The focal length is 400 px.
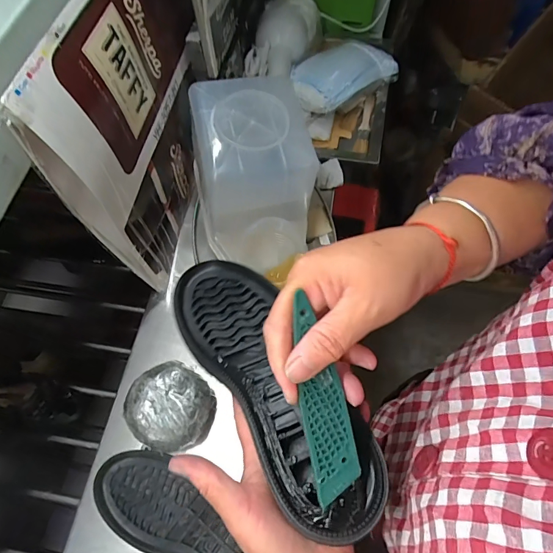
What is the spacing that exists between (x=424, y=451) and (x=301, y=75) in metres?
0.60

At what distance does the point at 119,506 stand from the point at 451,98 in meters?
1.38

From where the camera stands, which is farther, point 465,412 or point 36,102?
point 36,102

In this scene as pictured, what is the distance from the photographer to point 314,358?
0.21m

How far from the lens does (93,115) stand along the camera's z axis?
0.37 meters

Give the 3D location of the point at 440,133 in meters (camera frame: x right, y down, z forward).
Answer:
(0.486, -0.423, 1.167)

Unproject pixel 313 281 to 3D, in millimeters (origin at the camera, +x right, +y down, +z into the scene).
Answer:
(21, 3, 222)

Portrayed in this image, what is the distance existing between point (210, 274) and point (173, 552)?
305 millimetres

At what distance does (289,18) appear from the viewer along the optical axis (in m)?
0.68

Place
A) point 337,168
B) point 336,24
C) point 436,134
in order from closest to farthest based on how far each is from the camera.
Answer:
point 337,168 → point 336,24 → point 436,134

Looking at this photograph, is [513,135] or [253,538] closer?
[253,538]

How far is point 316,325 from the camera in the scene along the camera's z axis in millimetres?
219

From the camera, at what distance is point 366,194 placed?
89.5cm

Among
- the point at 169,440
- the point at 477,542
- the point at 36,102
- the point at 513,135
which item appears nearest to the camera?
the point at 477,542

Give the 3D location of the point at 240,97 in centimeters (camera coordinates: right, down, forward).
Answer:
(-4.3, -21.5, 47.5)

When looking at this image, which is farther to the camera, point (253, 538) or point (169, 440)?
point (169, 440)

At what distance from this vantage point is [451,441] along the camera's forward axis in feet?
0.81

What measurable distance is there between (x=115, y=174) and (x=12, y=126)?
0.11m

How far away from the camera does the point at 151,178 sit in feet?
1.66

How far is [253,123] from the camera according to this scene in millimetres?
462

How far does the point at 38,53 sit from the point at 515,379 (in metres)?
0.42

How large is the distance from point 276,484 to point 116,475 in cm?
30.6

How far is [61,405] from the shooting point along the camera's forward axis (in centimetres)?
53.1
